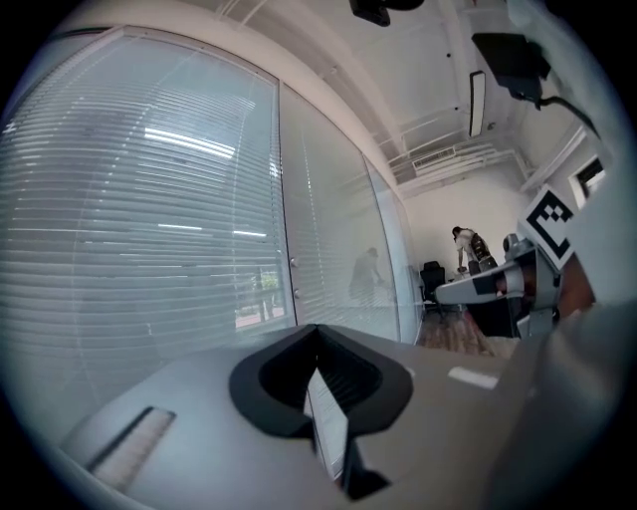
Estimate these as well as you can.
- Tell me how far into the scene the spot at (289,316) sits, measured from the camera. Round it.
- The spot at (289,316) sits about 37 cm away.
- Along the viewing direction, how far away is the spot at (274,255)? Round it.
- 38 cm or so.
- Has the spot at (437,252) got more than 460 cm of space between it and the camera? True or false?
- False
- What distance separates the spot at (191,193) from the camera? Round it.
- That's 25 cm.
